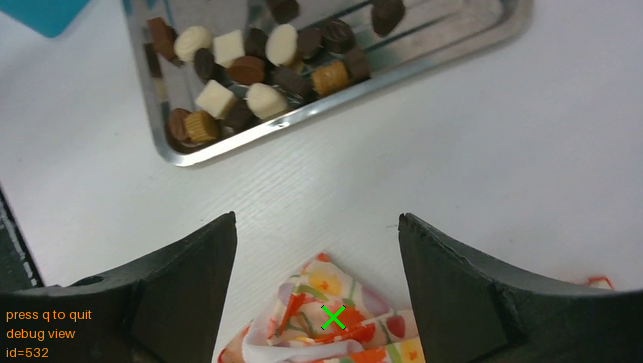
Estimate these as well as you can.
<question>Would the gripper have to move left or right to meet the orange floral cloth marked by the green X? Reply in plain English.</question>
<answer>For the orange floral cloth marked by the green X, it's right.</answer>
